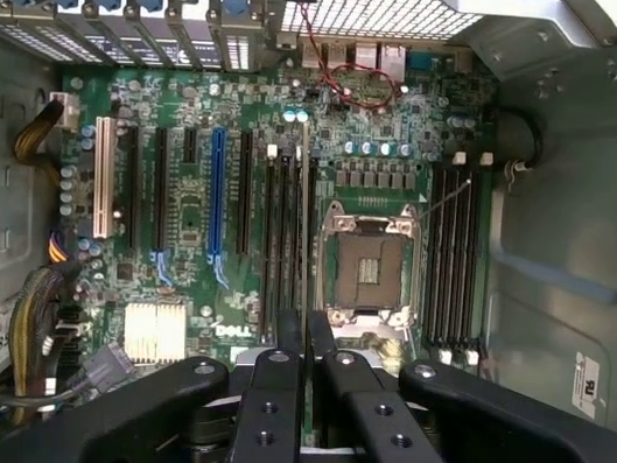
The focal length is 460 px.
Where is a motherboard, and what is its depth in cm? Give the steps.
Position in the image: (230, 198)
Opposite edges: (59, 214), (436, 210)
Size in the image = √((436 - 59)² + (214 - 210)²) = 377 px
Actual size ≈ 28.0 cm
Distance from the camera = focal length · actual size / size in the image = 460 · 28.0 / 377 = 34.2 cm
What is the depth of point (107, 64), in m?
0.332
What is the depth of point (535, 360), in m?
0.298
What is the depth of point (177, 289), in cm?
34.3
